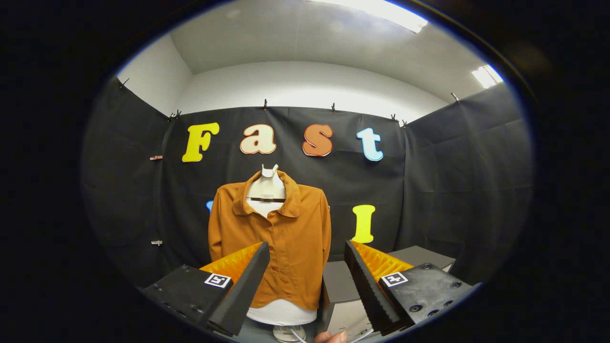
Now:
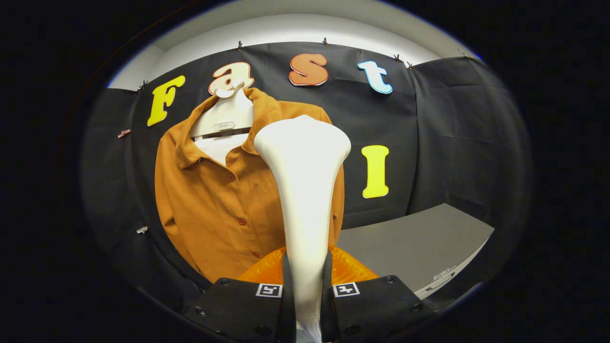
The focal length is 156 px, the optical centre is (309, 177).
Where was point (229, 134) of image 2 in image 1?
[269, 200]
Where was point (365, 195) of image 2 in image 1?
[353, 242]
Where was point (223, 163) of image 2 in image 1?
[265, 217]
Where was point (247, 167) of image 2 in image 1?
[279, 221]
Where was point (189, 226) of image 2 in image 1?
[233, 248]
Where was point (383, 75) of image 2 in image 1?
[377, 142]
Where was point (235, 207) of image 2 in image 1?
[268, 240]
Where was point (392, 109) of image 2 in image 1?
[381, 173]
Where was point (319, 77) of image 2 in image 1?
[325, 149]
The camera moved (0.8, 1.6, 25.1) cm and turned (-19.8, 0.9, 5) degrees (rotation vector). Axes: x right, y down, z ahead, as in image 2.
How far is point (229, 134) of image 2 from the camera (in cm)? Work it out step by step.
Same point in image 1: (269, 200)
Lens distortion: too large to triangulate
Depth by eye ≈ 25.4 cm
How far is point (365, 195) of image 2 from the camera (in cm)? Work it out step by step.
Same point in image 1: (353, 242)
Lens distortion: too large to triangulate
Depth by eye ≈ 79.7 cm
